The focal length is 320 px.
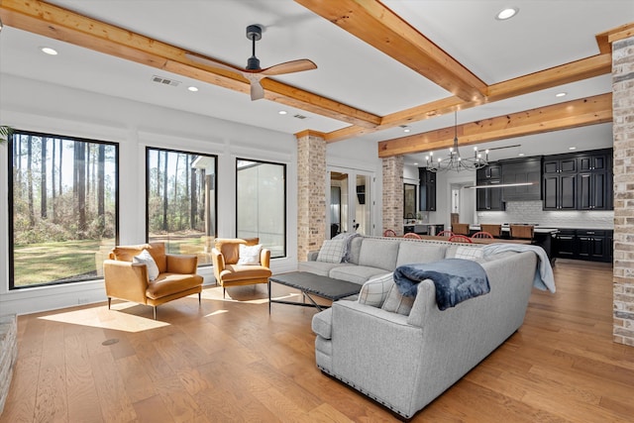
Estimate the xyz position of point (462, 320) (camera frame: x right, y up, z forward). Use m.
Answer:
(1.00, -0.75, 2.17)

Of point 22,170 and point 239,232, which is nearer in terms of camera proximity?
point 22,170

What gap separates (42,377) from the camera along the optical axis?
251 centimetres

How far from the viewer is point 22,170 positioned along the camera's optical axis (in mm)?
4160

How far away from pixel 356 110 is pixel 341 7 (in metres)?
3.01

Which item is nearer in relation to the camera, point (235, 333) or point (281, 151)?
point (235, 333)

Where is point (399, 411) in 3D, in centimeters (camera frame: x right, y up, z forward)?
(51, -124, 195)

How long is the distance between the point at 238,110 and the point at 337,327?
4203 millimetres

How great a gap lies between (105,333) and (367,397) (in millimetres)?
2879

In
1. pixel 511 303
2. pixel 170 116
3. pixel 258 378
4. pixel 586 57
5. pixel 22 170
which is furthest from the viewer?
pixel 170 116

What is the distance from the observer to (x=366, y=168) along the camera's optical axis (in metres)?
8.02

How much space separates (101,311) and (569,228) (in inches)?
401

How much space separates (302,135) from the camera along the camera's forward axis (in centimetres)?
678

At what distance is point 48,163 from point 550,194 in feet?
35.1

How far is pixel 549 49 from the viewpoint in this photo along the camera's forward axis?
11.1 feet

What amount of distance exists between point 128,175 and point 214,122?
173cm

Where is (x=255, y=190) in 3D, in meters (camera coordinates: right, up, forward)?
(-1.27, 0.43, 6.45)

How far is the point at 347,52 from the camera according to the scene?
344 cm

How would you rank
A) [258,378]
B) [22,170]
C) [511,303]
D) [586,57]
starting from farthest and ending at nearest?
[22,170]
[586,57]
[511,303]
[258,378]

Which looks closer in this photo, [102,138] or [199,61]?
[199,61]

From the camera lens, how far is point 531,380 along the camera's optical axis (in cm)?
242

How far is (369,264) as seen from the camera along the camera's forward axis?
4.74 m

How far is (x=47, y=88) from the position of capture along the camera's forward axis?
4199 mm
